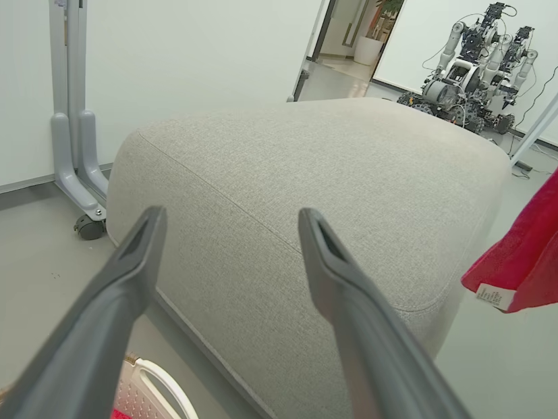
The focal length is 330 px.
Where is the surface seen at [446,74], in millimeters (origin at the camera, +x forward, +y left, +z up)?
(2528, -1182, 969)

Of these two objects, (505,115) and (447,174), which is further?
(505,115)

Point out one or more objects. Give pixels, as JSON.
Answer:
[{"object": "small white label", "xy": [495, 297]}]

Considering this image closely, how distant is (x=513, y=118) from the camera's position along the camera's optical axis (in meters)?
3.19

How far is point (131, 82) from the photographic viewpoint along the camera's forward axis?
79.2 cm

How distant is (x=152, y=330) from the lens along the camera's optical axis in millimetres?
589

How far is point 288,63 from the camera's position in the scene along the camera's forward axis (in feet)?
4.30

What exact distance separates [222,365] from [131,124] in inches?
26.75

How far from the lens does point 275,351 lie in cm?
39.3

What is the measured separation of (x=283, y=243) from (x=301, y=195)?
80mm

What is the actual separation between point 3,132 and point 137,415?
619 mm

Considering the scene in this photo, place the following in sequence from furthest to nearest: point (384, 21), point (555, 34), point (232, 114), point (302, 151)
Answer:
point (384, 21) > point (555, 34) > point (232, 114) > point (302, 151)

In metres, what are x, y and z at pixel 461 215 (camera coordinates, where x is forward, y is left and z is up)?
(0.559, -0.278, -0.009)

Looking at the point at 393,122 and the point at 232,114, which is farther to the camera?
the point at 393,122

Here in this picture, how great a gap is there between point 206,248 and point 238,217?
6.1 cm

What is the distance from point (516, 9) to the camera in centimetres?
299.1

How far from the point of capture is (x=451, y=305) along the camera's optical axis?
0.41 metres

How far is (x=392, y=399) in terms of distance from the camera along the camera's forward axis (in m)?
0.06
